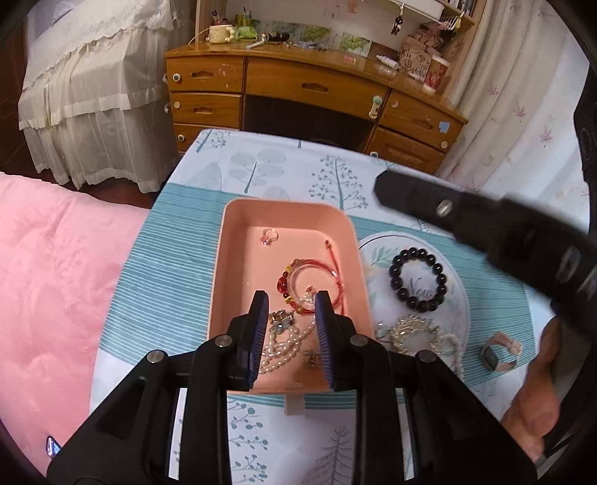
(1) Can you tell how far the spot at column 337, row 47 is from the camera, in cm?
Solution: 91 cm.
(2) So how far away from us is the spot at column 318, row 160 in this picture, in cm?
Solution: 35 cm.
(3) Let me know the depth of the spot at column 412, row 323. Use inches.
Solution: 8 in.
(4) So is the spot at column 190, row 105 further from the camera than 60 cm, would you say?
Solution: Yes.
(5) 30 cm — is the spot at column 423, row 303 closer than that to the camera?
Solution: Yes.
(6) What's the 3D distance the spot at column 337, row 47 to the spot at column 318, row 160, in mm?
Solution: 1054 mm.
